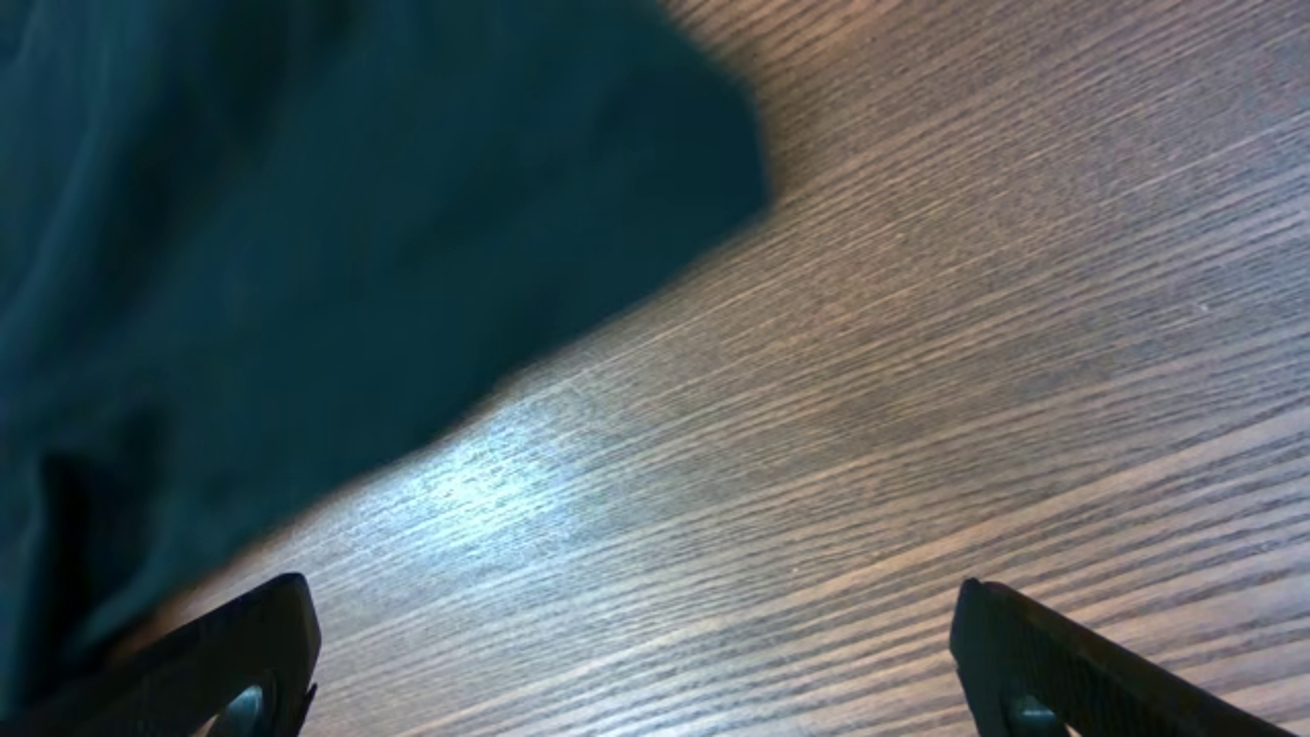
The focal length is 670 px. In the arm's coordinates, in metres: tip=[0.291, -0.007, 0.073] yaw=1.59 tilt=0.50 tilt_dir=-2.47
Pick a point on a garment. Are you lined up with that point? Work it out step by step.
Garment: pixel (308, 244)
Spot straight below the gripper: (753, 488)
Offset right in the image ≈ -0.150 m
Offset up in the image ≈ 0.071 m
Image right, in the arm's axes = (cos(yaw), sin(yaw)) = (cos(1.59), sin(1.59)) = (-0.019, 1.000)
Image up, in the arm's axes = (-sin(yaw), cos(yaw)) = (-1.000, -0.019)
Move = offset right * image right + offset up * image up = -0.150 * (-0.019, 1.000) + 0.071 * (-1.000, -0.019) = (-0.068, -0.151) m
Target = tip + move = (0.291, -0.007) + (-0.068, -0.151) = (0.223, -0.158) m
Distance to move = sqrt((-0.068)^2 + (-0.151)^2) = 0.166 m
Lined up (within 0.02 m)? 0.166 >= 0.02, so no
